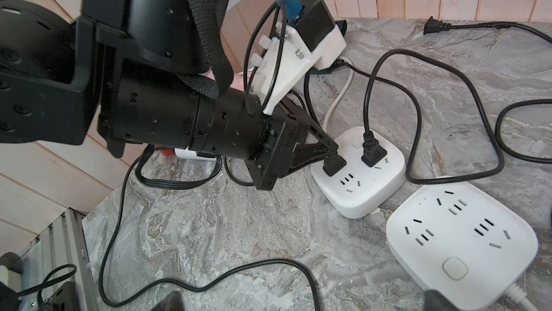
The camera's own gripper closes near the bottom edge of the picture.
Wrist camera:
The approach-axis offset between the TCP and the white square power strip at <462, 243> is 102 millimetres.
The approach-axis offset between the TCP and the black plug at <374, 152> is 201 millimetres.
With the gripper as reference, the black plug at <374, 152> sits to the right.
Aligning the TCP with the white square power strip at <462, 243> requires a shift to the right.
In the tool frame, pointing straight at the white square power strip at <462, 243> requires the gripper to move down.
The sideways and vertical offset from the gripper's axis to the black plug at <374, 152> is 79 millimetres right and 28 millimetres down.
